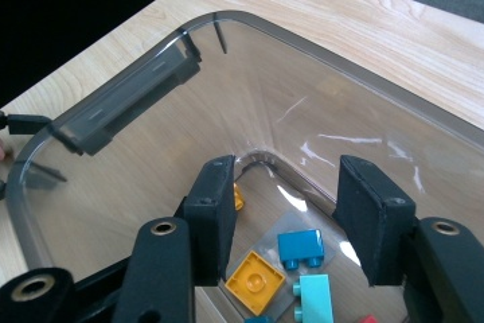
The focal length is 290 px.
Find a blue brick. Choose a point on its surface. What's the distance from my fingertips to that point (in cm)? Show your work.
Where the fingertips would meet: at (285, 178), depth: about 11.2 cm
Blue brick: at (300, 244), depth: about 21.0 cm
Ahead = object depth - fingertip depth = 21.0 - 11.2 = 9.8 cm
Right of the fingertips: about 1.9 cm
Down from the fingertips: about 5.3 cm
Straight-line distance = sqrt(ahead^2 + right^2 + down^2) = sqrt(9.8^2 + 1.9^2 + 5.3^2) = 11.3 cm
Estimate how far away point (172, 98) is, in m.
0.199
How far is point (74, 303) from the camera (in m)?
0.055
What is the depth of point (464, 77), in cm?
27.3
